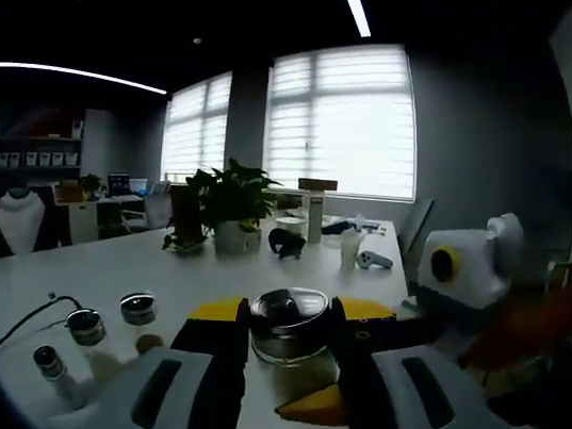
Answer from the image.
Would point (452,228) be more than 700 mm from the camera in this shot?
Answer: Yes.
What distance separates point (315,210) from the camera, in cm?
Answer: 104.6 cm.
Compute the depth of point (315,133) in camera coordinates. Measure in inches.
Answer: 91.1 in.
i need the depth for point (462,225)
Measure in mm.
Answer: 1622 mm.
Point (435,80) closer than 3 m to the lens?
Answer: Yes.
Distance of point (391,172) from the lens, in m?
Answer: 1.997 m.
